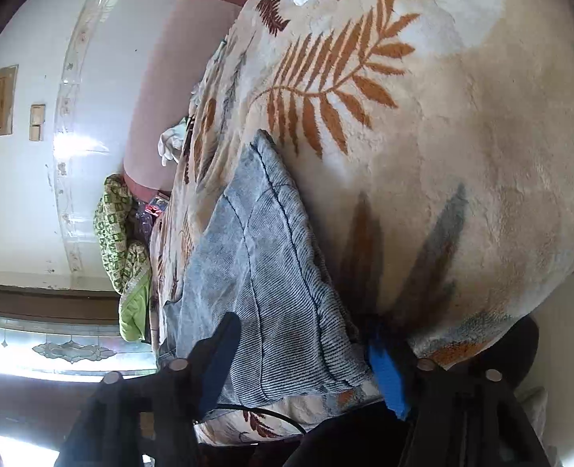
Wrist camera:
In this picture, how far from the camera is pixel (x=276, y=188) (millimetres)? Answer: 147
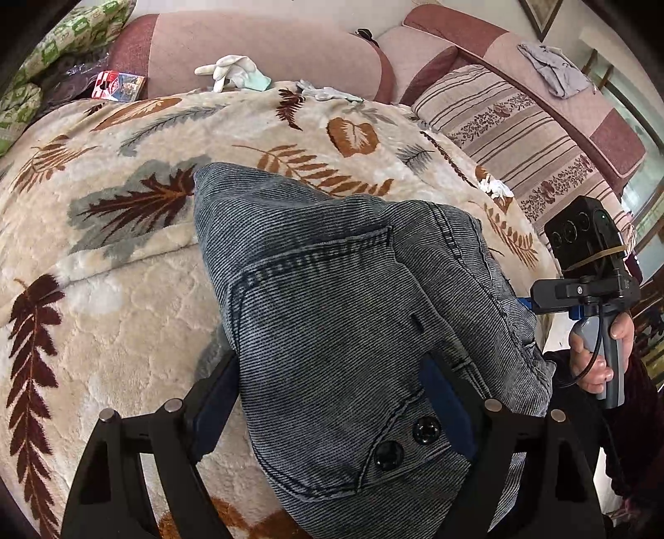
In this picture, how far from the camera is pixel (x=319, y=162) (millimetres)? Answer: 276
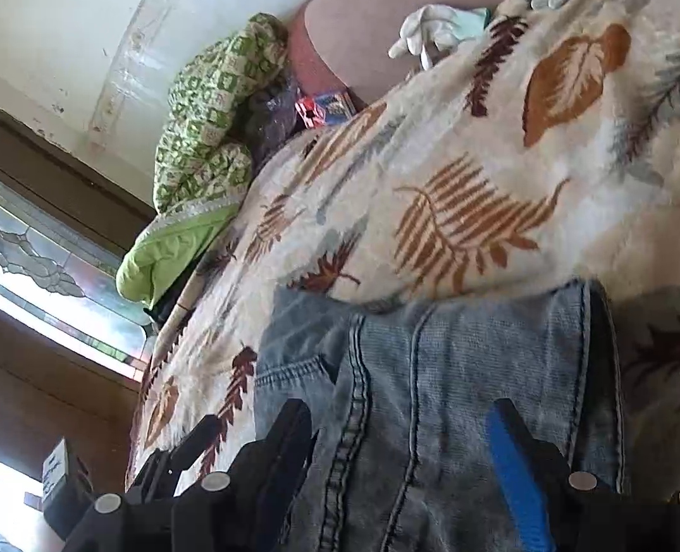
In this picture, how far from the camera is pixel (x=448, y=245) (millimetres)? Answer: 285
